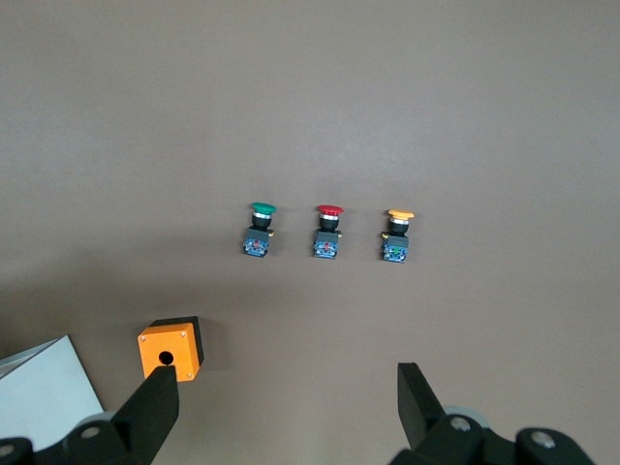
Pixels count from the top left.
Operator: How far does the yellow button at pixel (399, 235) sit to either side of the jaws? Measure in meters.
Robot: 0.150 right
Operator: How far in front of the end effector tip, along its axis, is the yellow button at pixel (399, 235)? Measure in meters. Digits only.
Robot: 0.418
